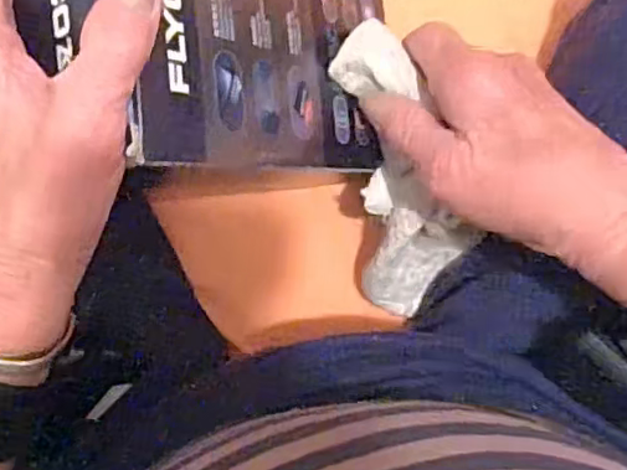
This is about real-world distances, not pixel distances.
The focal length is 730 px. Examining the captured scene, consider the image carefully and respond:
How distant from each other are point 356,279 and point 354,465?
19.2cm

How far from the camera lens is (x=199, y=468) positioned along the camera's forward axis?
259mm

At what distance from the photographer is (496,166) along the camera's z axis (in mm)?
309

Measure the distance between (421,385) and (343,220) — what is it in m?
0.129

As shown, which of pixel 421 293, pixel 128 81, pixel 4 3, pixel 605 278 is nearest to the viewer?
pixel 128 81

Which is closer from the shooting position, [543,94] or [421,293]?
[543,94]

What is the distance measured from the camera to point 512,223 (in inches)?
12.22

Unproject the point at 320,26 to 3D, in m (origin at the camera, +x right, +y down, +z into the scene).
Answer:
(0.003, -0.102, 0.355)

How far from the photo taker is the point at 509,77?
322 mm

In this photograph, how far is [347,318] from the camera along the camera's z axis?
17.40 inches

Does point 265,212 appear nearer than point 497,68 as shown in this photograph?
No

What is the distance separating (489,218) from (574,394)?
8.2cm

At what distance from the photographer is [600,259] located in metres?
0.297

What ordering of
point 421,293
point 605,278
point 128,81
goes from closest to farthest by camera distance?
point 128,81
point 605,278
point 421,293

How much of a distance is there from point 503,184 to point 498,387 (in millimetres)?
90

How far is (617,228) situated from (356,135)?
0.131m

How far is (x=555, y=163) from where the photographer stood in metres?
0.303

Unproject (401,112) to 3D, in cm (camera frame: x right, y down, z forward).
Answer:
(3.9, -5.6, 33.8)

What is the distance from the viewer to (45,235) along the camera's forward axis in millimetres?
242

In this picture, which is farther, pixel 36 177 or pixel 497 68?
pixel 497 68

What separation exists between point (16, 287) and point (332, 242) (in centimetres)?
22.6

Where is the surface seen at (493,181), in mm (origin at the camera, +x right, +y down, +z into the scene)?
(72, -22, 310)

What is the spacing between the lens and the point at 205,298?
431 mm
